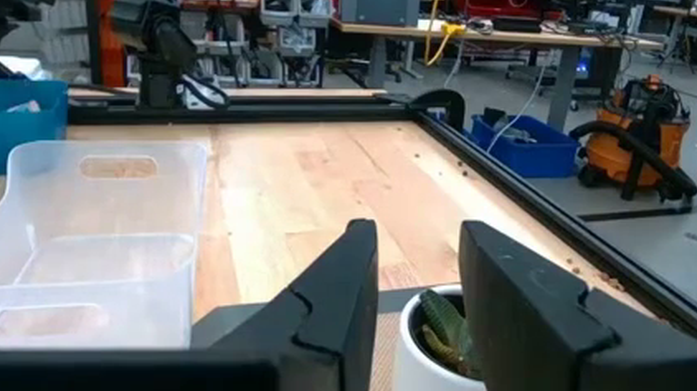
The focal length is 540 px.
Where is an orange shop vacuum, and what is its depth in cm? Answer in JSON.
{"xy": [638, 129], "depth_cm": 263.4}
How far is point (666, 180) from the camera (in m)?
2.653
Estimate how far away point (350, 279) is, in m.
0.077
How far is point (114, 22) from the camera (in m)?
0.658
